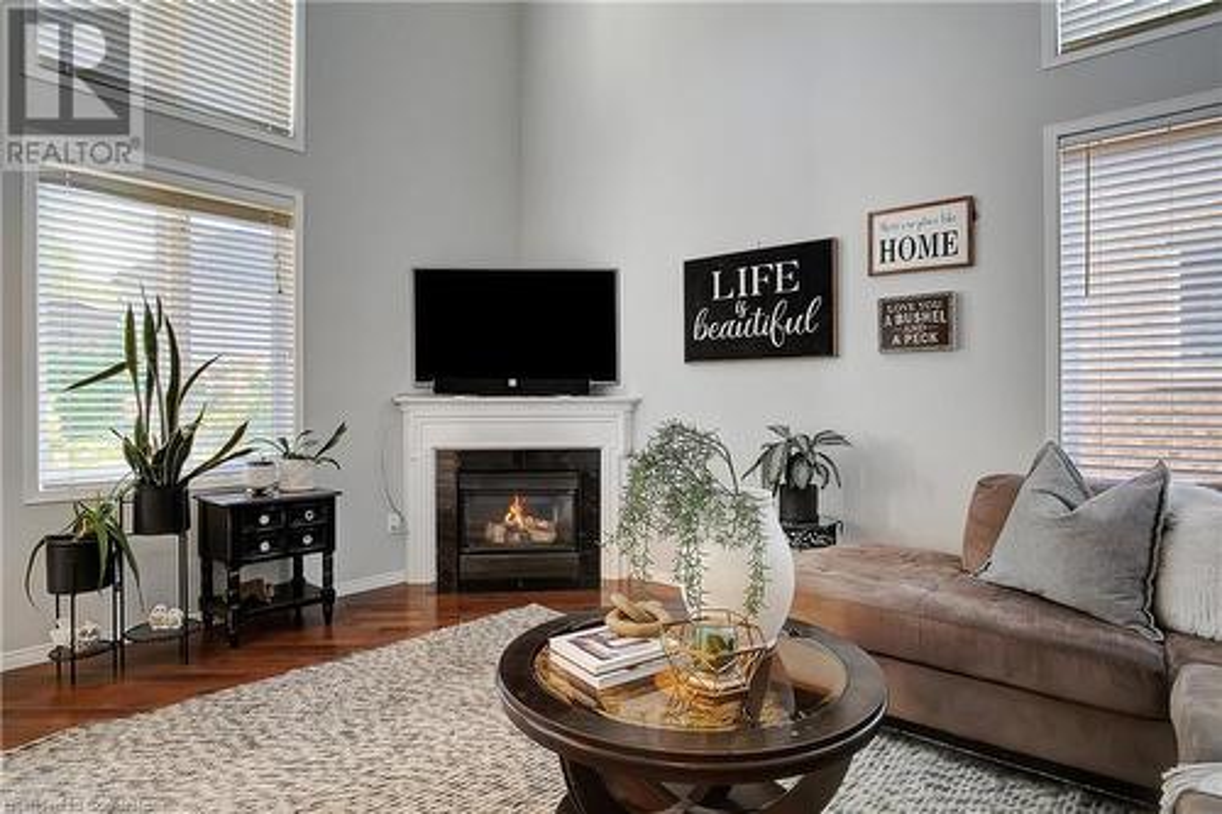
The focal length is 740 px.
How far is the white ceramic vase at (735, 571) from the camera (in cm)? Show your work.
Edges: (765, 490), (765, 640)
Physical size ≈ 37.1 cm
Size in the image = 640 - 490 = 150 px
Depth = focal length × physical size / size in the image = 740 × 37.1 / 150 = 183.0 cm
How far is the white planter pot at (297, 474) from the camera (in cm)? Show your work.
Edges: (278, 474), (315, 474)
Physical size ≈ 19.1 cm
Size in the image = 315 - 278 = 37 px
Depth = focal length × physical size / size in the image = 740 × 19.1 / 37 = 382.0 cm
